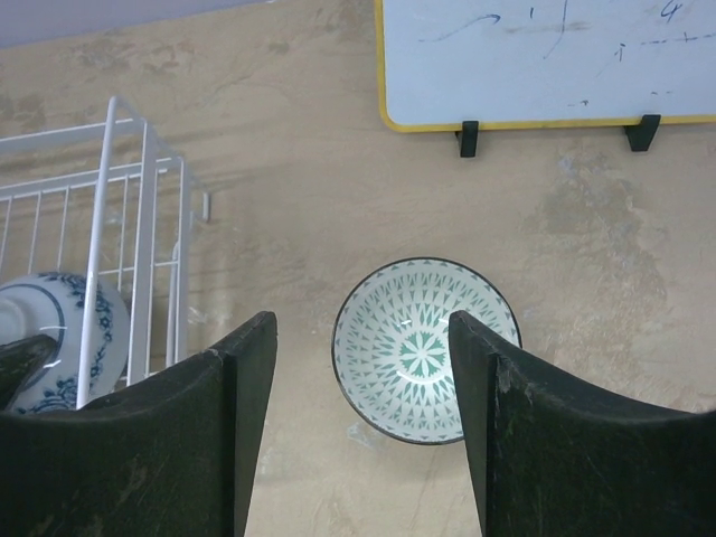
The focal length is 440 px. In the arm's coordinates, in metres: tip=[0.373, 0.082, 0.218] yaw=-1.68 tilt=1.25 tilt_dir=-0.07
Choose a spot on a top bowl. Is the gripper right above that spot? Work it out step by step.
Top bowl: pixel (392, 357)
Where the gripper would land: (391, 378)
Offset right in the image ~ 0.001 m
Offset up in the image ~ 0.015 m
Image right, in the arm's axes = (cos(yaw), sin(yaw)) = (cos(-1.68), sin(-1.68)) = (-0.109, -0.994)
Image up, in the arm's axes = (-sin(yaw), cos(yaw)) = (0.994, -0.109)
Move = offset right * image right + offset up * image up = 0.001 * (-0.109, -0.994) + 0.015 * (0.994, -0.109) = (0.015, -0.003) m
Goal = tip + move = (0.373, 0.082) + (0.015, -0.003) = (0.388, 0.079) m
Length of the move = sqrt(0.015**2 + (-0.003)**2) = 0.015 m
Lined up (within 0.02 m)? 0.015 < 0.02, so yes
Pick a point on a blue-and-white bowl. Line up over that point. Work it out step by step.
Blue-and-white bowl: pixel (43, 302)
Where the gripper would land: (391, 378)
Offset right in the image ~ -0.227 m
Offset up in the image ~ 0.045 m
Image right, in the arm's axes = (cos(yaw), sin(yaw)) = (cos(-1.68), sin(-1.68)) = (-0.109, -0.994)
Image up, in the arm's axes = (-sin(yaw), cos(yaw)) = (0.994, -0.109)
Move = offset right * image right + offset up * image up = -0.227 * (-0.109, -0.994) + 0.045 * (0.994, -0.109) = (0.069, 0.221) m
Goal = tip + move = (0.373, 0.082) + (0.069, 0.221) = (0.442, 0.303) m
Length of the move = sqrt(0.069**2 + 0.221**2) = 0.232 m
Lined up before moving (within 0.02 m)? 0.232 >= 0.02, so no
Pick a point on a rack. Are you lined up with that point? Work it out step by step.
Rack: pixel (123, 198)
Where the gripper would land: (391, 378)
Offset right in the image ~ -0.253 m
Offset up in the image ~ 0.175 m
Image right, in the arm's axes = (cos(yaw), sin(yaw)) = (cos(-1.68), sin(-1.68)) = (-0.109, -0.994)
Image up, in the arm's axes = (-sin(yaw), cos(yaw)) = (0.994, -0.109)
Move = offset right * image right + offset up * image up = -0.253 * (-0.109, -0.994) + 0.175 * (0.994, -0.109) = (0.202, 0.232) m
Goal = tip + move = (0.373, 0.082) + (0.202, 0.232) = (0.575, 0.314) m
Length of the move = sqrt(0.202**2 + 0.232**2) = 0.308 m
Lined up (within 0.02 m)? 0.308 >= 0.02, so no
